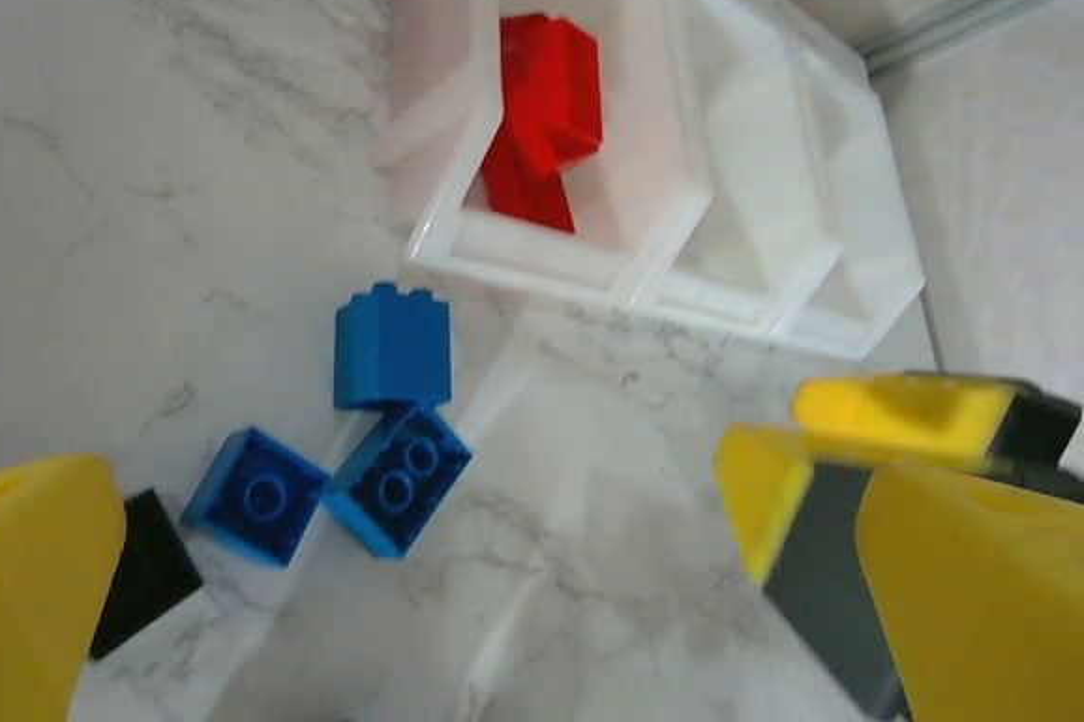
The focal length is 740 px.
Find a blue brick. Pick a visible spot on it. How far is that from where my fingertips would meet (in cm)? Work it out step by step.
Where the fingertips would meet: at (488, 497), depth ≈ 9.5 cm
Blue brick: at (255, 497), depth ≈ 22.4 cm
Forward = object depth - fingertip depth = 22.4 - 9.5 = 12.9 cm
Right of the fingertips ≈ -7.0 cm
Down from the fingertips ≈ 4.0 cm
Total distance = √(forward² + right² + down²) = √(12.9² + (-7.0)² + 4.0²) = 15.2 cm
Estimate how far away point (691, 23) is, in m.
0.410
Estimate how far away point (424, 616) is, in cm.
26.8
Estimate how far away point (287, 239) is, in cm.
27.9
